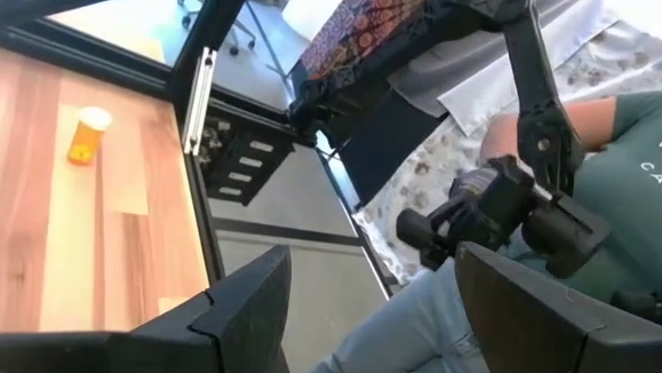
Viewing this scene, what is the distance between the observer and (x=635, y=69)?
5.188 ft

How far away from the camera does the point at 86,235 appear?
13.63 inches

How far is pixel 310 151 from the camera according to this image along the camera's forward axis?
2.655 meters

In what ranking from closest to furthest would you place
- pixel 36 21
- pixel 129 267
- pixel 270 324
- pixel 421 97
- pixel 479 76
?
pixel 270 324
pixel 129 267
pixel 36 21
pixel 479 76
pixel 421 97

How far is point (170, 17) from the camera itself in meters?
2.576

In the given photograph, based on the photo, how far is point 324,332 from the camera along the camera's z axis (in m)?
1.528

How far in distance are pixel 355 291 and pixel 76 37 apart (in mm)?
1601

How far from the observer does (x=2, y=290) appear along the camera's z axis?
0.276m

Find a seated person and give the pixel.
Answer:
(609,158)

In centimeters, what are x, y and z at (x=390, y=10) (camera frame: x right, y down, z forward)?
(39.2, -115.3, 244.6)

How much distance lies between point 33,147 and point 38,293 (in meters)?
0.168

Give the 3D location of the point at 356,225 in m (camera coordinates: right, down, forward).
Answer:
(0.159, 0.249, 2.316)

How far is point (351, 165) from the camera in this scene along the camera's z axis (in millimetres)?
2610

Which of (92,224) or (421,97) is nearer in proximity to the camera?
(92,224)

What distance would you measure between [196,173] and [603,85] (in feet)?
6.165

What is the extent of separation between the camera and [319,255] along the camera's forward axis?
1878 mm

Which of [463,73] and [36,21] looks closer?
[36,21]

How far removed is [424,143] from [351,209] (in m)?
0.634
